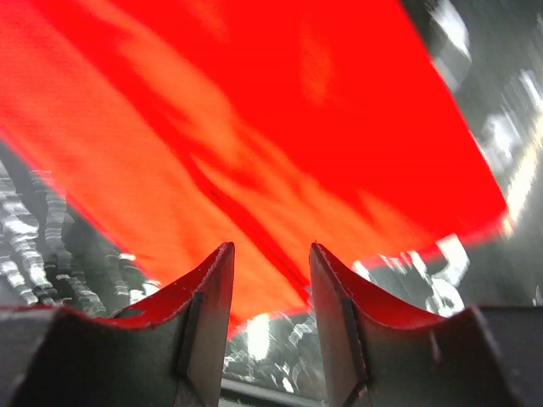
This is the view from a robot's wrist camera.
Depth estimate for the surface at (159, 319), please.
Roughly 6.9cm.
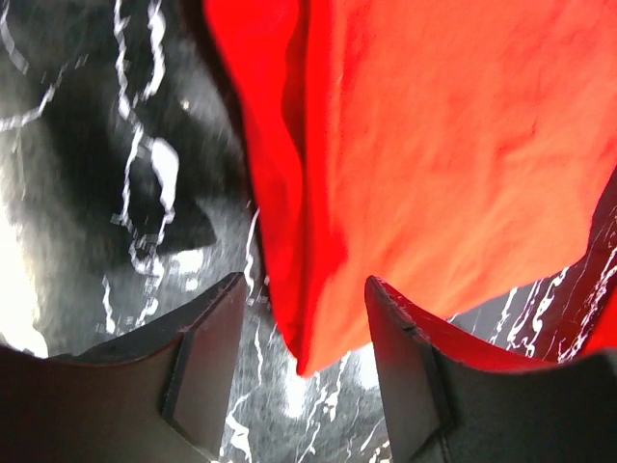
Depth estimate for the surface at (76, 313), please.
Roughly 14.5cm.
